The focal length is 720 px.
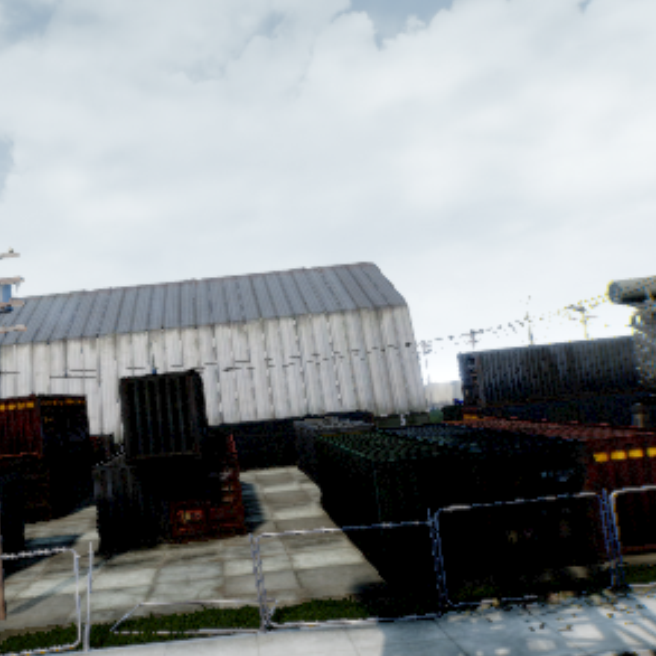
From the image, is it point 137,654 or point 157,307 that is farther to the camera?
point 157,307

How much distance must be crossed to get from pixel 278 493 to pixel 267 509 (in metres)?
4.39

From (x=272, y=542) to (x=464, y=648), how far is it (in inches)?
443

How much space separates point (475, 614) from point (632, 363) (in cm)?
2796

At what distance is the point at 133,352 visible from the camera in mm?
60466

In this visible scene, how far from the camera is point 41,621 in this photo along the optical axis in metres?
16.8

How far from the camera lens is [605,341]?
1584 inches

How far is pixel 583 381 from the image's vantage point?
131ft

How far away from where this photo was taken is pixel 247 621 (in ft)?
52.6

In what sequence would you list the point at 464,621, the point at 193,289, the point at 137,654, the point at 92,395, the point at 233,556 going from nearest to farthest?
the point at 137,654 → the point at 464,621 → the point at 233,556 → the point at 92,395 → the point at 193,289

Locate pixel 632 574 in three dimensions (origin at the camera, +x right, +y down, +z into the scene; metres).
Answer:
(6.76, 5.68, 17.78)

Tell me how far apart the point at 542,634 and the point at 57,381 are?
52.3m

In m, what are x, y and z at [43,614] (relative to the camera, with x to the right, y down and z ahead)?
(-7.30, 7.34, 17.38)

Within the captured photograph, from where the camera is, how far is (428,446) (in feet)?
73.0

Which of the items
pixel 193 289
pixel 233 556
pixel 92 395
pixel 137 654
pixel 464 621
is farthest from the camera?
pixel 193 289

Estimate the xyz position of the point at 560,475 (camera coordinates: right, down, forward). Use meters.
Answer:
(5.60, 3.72, 19.06)

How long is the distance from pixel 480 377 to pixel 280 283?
35.3m

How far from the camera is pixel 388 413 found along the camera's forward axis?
202 feet

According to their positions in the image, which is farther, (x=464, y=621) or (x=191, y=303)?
(x=191, y=303)

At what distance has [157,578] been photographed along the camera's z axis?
20260mm

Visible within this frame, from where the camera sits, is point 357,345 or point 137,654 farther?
point 357,345

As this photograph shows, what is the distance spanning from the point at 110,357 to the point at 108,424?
589 cm

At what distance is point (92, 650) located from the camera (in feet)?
47.9
